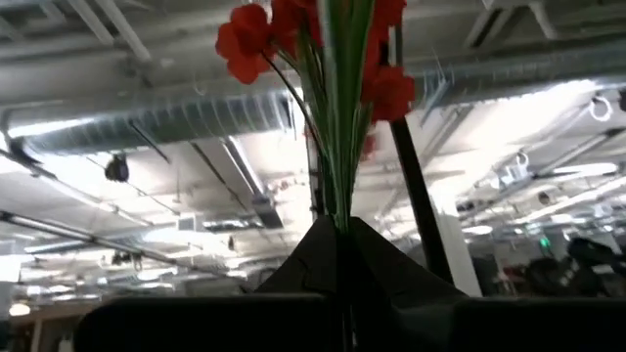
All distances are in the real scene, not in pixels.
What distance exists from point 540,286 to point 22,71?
3169 mm

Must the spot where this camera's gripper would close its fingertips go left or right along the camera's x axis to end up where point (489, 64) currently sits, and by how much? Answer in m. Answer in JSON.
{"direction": "right", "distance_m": 1.246}

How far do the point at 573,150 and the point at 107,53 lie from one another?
511.5cm

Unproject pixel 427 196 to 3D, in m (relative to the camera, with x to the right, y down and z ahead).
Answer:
(0.260, 0.040, 0.727)

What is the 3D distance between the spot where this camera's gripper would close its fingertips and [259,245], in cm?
544.7

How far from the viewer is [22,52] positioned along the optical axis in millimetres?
2094

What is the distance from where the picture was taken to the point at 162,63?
2301 mm

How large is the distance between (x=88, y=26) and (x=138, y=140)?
33.27 inches

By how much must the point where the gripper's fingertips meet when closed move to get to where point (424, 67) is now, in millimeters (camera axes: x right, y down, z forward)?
(755, -796, 2102)

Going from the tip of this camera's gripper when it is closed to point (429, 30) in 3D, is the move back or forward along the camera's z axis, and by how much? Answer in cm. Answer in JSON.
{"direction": "forward", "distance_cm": 215.7}

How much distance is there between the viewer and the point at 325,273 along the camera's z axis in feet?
0.219

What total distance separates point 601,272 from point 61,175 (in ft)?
14.290

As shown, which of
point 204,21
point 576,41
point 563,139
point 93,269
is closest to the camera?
point 204,21

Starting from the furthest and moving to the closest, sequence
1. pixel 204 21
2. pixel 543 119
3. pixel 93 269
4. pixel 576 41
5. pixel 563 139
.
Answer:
pixel 93 269 → pixel 563 139 → pixel 543 119 → pixel 576 41 → pixel 204 21

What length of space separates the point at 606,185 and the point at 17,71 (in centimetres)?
681.3

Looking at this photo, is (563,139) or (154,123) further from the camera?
(563,139)

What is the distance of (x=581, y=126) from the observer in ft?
11.656

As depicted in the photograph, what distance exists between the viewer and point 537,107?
3.183 m

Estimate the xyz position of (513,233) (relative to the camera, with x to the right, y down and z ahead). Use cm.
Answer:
(322.2, 88.8, 511.0)

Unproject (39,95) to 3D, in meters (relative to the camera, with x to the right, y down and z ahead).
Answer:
(-2.139, -0.647, 2.433)

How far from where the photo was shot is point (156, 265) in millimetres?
5065

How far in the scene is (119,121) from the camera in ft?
7.757

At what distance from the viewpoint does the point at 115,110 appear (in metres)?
2.337

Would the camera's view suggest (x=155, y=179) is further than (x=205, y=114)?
Yes

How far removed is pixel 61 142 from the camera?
8.137 ft

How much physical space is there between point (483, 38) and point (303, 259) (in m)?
2.858
